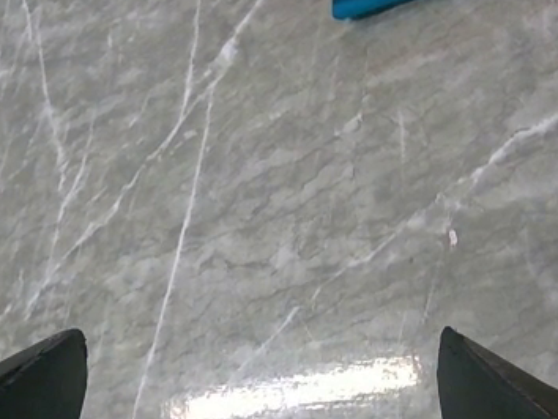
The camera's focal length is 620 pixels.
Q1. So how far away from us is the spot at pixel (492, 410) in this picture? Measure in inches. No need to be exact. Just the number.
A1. 4

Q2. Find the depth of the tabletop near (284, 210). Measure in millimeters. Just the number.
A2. 332

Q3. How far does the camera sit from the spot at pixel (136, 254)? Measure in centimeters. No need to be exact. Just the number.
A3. 37

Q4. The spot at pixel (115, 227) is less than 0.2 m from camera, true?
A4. no

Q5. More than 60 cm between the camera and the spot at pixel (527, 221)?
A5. no

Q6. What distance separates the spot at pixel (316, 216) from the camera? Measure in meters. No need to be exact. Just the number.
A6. 0.32

